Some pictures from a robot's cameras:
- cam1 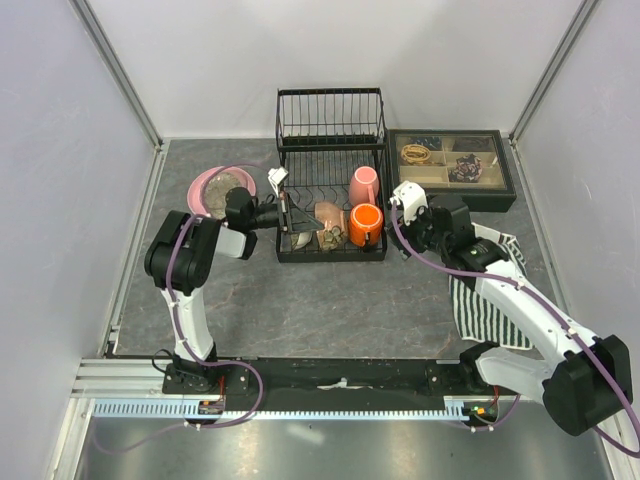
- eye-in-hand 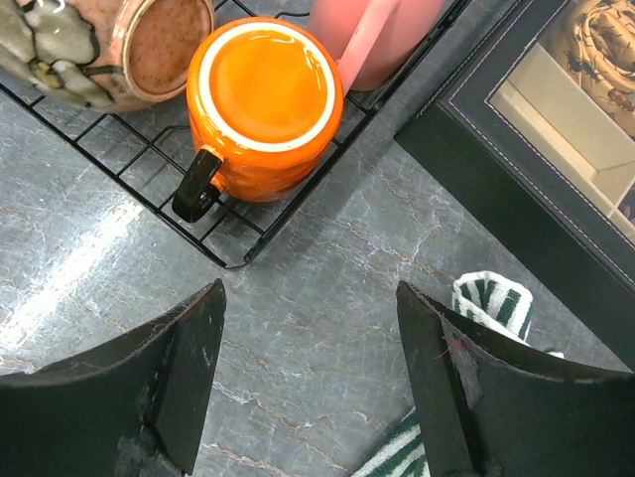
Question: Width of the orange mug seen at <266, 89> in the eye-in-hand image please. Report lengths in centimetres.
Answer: The breadth of the orange mug seen at <266, 89> in the eye-in-hand image is about 7.6 cm.

